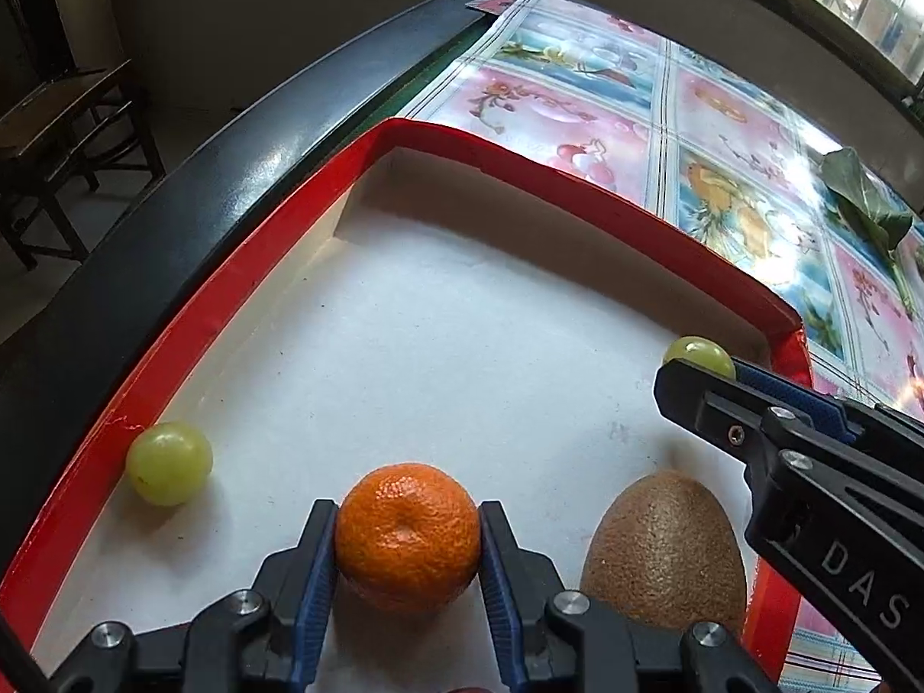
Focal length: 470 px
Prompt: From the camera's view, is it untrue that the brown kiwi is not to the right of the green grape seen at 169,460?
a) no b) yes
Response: b

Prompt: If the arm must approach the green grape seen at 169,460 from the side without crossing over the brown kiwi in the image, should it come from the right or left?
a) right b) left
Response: b

